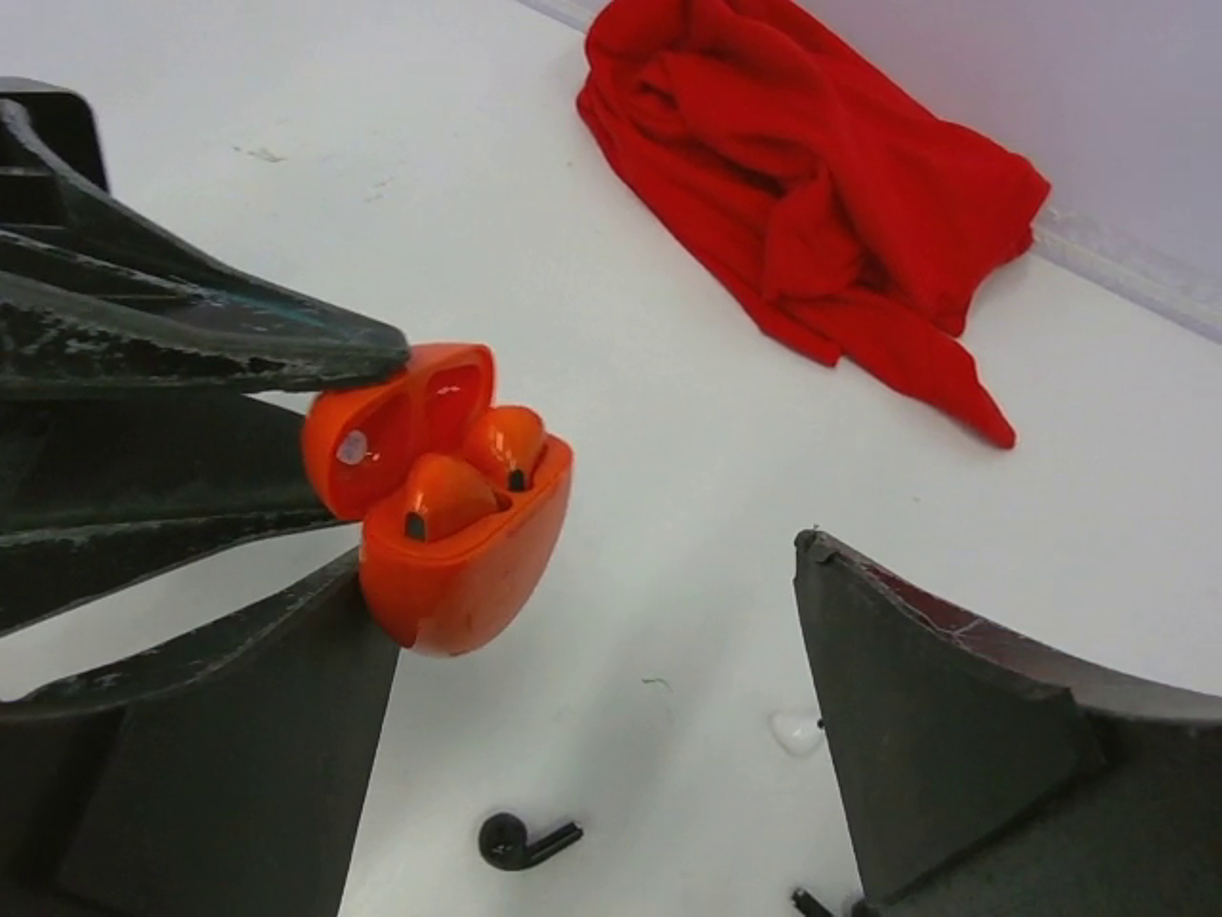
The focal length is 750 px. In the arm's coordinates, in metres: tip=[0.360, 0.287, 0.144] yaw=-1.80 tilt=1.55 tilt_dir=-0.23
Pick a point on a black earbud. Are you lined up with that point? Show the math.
Black earbud: pixel (506, 849)
Where the gripper would land if lowered straight down: (538, 745)
Error right in the image: about -0.009 m
Error up in the image: about -0.034 m
Image right, in the arm's axes = (cos(yaw), sin(yaw)) = (cos(-1.80), sin(-1.80)) = (-0.227, -0.974)
Image up, in the arm's axes = (-sin(yaw), cos(yaw)) = (0.974, -0.227)
Move = error right * image right + error up * image up = -0.009 * (-0.227, -0.974) + (-0.034) * (0.974, -0.227) = (-0.031, 0.016) m
Target = tip + move = (0.360, 0.287) + (-0.031, 0.016) = (0.329, 0.303) m
Length of the move = sqrt((-0.031)^2 + 0.016^2) = 0.035 m
Lined up (within 0.02 m)? 0.035 >= 0.02, so no
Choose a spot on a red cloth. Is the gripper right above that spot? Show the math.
Red cloth: pixel (850, 214)
Where the gripper would land if lowered straight down: (538, 745)
Error right in the image: about 0.136 m
Error up in the image: about 0.248 m
Image right, in the arm's axes = (cos(yaw), sin(yaw)) = (cos(-1.80), sin(-1.80)) = (-0.227, -0.974)
Image up, in the arm's axes = (-sin(yaw), cos(yaw)) = (0.974, -0.227)
Move = error right * image right + error up * image up = 0.136 * (-0.227, -0.974) + 0.248 * (0.974, -0.227) = (0.211, -0.189) m
Target = tip + move = (0.360, 0.287) + (0.211, -0.189) = (0.571, 0.098) m
Length of the move = sqrt(0.211^2 + (-0.189)^2) = 0.283 m
Lined up (within 0.02 m)? 0.283 >= 0.02, so no
